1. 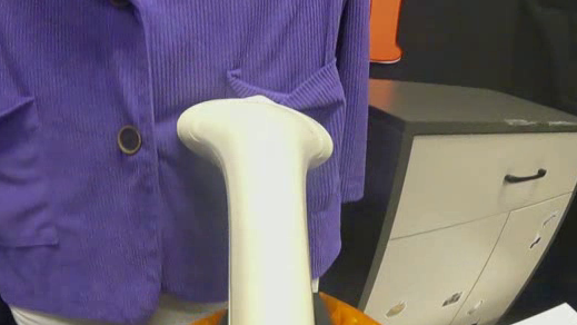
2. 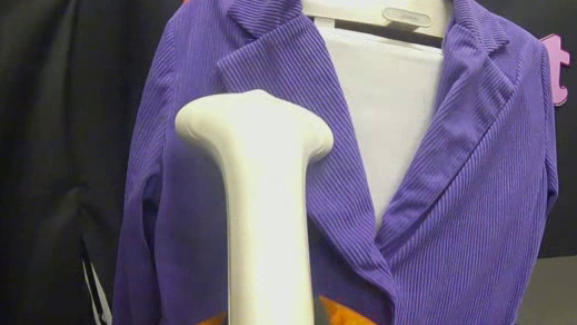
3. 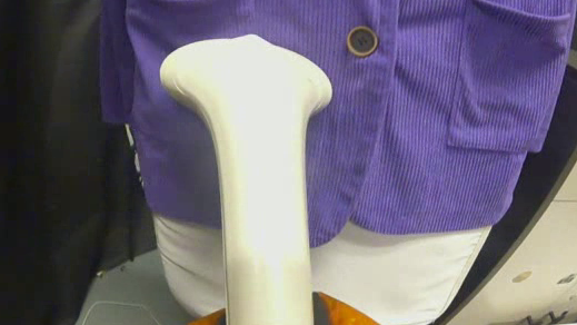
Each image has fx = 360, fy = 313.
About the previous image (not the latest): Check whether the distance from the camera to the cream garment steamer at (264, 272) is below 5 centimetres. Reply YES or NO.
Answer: NO
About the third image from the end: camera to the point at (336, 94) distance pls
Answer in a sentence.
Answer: The camera is separated from the point at (336, 94) by 31.5 centimetres.
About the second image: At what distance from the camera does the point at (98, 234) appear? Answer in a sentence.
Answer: In camera coordinates, the point at (98, 234) has a depth of 99.2 centimetres.
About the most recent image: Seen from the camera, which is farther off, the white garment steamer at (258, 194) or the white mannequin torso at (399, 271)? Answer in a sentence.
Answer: Looking at the white garment steamer at (258, 194) and the white mannequin torso at (399, 271), the one further back is the white mannequin torso.
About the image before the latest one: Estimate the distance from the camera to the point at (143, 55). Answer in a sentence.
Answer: Along the camera's viewing axis, the point at (143, 55) is 95.0 centimetres out.
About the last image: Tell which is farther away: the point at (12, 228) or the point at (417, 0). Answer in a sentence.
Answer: Ranking the point at (12, 228) and the point at (417, 0) by depth, the farther comes out as the point at (12, 228).
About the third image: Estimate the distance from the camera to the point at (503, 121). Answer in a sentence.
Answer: The depth of the point at (503, 121) is 26.3 centimetres.
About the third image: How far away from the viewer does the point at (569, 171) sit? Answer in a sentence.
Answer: The point at (569, 171) has a depth from the camera of 32.6 centimetres.
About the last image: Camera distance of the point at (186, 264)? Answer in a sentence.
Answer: Relative to the camera, the point at (186, 264) sits at a depth of 40.5 centimetres.
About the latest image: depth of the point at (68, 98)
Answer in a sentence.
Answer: By my estimate, the point at (68, 98) is 88.9 centimetres from the camera.
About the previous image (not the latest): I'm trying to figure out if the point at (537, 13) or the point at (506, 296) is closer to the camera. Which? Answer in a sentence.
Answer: Between the point at (537, 13) and the point at (506, 296), the one that comes first in depth is the point at (506, 296).
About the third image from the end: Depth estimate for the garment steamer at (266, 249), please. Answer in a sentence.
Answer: The camera sees the garment steamer at (266, 249) at a depth of 12.5 centimetres.
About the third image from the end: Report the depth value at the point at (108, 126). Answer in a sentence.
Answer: By my estimate, the point at (108, 126) is 26.5 centimetres from the camera.
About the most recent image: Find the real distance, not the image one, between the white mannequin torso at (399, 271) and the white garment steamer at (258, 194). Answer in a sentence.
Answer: A straight line from the white mannequin torso at (399, 271) to the white garment steamer at (258, 194) would be 26.5 centimetres long.
